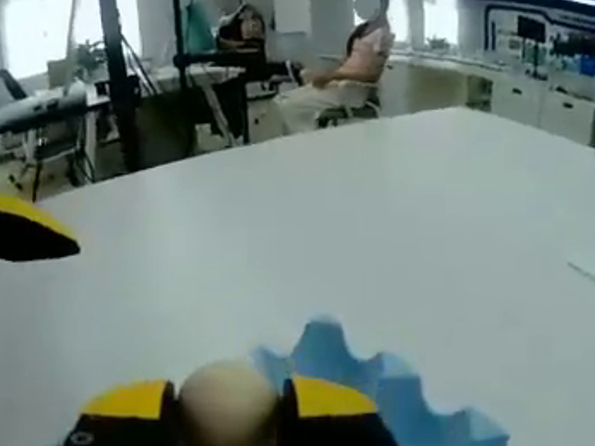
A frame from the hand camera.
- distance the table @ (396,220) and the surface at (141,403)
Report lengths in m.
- 0.285 m
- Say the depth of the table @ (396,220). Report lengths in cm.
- 32.7 cm
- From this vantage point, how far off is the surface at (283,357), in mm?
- 161 mm
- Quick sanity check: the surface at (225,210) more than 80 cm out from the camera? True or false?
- false
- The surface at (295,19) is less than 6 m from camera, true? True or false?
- true
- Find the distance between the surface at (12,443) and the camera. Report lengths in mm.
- 112 mm
